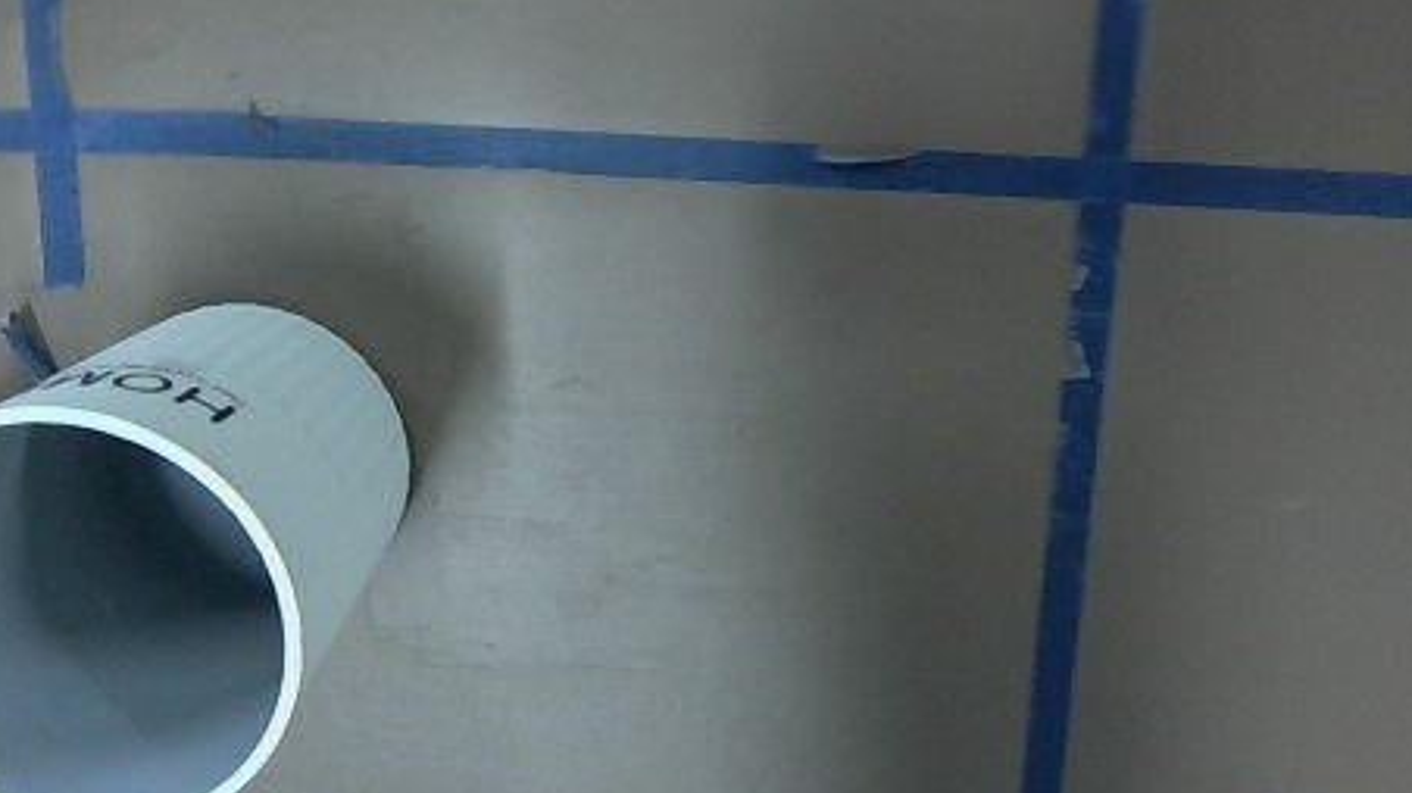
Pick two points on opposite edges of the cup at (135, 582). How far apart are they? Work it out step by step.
True span ≈ 7.8 cm
Edges: (19, 396), (254, 772)
Span in pixels = √((254 − 19)² + (772 − 396)²) = 443 px
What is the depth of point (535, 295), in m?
0.336
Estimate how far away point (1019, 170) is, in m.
0.324
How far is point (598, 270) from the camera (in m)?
0.334
